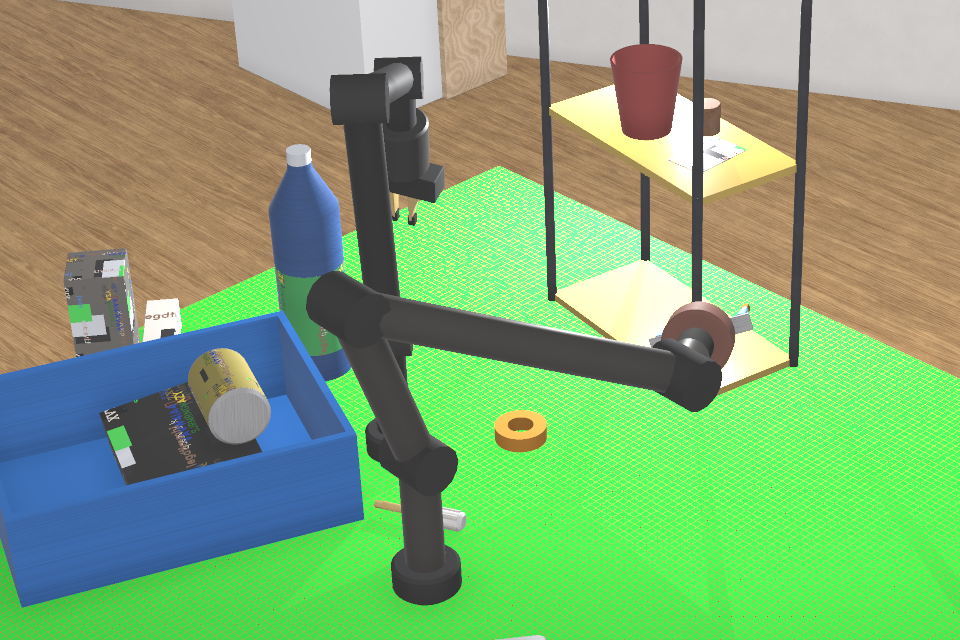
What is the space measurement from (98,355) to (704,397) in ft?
2.54

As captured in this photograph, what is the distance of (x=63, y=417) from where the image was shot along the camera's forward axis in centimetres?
260.0

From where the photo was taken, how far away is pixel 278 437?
261.9 centimetres

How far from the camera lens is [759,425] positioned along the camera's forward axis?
8.528ft

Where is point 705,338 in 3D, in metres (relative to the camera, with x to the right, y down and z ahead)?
(0.249, 0.020, 2.348)

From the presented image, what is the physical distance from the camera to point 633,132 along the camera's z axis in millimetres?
2634

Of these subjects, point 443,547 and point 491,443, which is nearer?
point 443,547

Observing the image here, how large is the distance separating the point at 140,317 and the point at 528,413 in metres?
2.11

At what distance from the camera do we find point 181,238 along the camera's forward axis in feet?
15.93

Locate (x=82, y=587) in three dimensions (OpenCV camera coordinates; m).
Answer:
(-0.444, 0.299, 2.374)

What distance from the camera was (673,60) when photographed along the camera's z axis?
2.63 m

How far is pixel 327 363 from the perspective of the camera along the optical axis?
2717 millimetres

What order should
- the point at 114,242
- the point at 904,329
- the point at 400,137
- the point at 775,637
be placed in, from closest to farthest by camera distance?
the point at 775,637
the point at 400,137
the point at 904,329
the point at 114,242

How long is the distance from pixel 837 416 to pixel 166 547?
832 mm

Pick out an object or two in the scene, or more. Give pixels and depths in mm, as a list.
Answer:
- can [229, 396]: 2432 mm
- cup [646, 89]: 2589 mm

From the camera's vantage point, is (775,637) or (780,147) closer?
(775,637)

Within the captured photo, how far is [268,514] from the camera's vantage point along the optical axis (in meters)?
2.42

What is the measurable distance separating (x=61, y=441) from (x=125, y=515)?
0.988 ft
